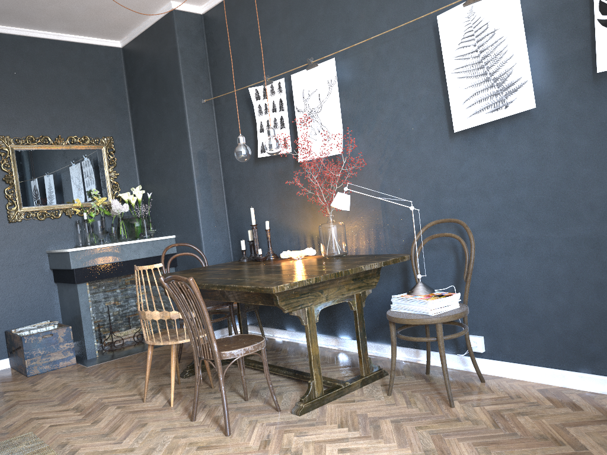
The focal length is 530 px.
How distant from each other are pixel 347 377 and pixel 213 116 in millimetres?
2753

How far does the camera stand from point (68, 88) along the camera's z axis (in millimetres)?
5051

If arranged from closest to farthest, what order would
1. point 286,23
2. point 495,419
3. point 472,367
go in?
point 495,419 < point 472,367 < point 286,23

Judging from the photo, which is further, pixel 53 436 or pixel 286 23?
pixel 286 23

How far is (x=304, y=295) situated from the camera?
282 centimetres

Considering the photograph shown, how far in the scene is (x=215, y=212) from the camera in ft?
15.8

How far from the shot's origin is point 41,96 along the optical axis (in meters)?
4.88

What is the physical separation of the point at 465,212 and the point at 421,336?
2.88 feet

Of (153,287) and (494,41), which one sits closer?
(494,41)

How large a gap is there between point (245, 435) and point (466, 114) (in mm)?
2045

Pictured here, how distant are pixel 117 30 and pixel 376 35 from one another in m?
2.91

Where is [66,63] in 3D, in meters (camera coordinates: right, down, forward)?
(-2.27, -1.66, 5.05)

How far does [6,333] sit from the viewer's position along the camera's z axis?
4.55 metres

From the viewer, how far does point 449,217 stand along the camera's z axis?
3.15m

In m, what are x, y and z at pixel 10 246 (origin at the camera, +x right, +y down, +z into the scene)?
(-2.60, 0.09, 4.66)

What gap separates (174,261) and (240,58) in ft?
6.52

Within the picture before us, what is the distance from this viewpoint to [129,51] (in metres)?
5.31

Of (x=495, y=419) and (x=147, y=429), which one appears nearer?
(x=495, y=419)

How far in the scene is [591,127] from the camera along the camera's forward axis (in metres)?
2.51

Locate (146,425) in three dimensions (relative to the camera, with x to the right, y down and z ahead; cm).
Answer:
(-86, 103, 287)

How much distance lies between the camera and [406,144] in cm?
331

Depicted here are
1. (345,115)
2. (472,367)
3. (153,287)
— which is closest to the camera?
(472,367)

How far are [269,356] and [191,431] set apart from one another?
129 centimetres
